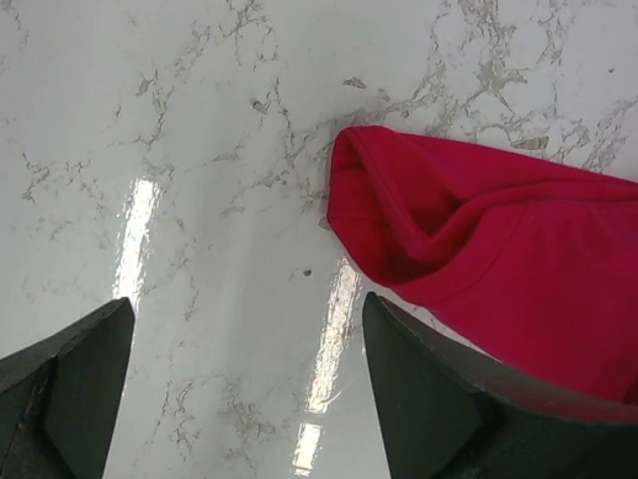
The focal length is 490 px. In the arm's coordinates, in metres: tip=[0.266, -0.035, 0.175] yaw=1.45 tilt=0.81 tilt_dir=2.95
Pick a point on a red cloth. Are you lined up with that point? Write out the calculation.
Red cloth: at (516, 246)
Spot straight below the gripper: (229, 260)
Error right in the picture ≈ 0.179 m
Error up in the picture ≈ 0.009 m
Picture right, in the arm's axes = (cos(yaw), sin(yaw)) = (cos(1.45), sin(1.45)) = (0.121, 0.993)
Picture up, in the arm's axes = (-sin(yaw), cos(yaw)) = (-0.993, 0.121)
Move = error right * picture right + error up * picture up = 0.179 * (0.121, 0.993) + 0.009 * (-0.993, 0.121) = (0.013, 0.179) m
Goal = tip + move = (0.266, -0.035) + (0.013, 0.179) = (0.279, 0.144) m
Distance to move = sqrt(0.013^2 + 0.179^2) = 0.179 m
Lined up (within 0.02 m)? 0.179 >= 0.02, so no
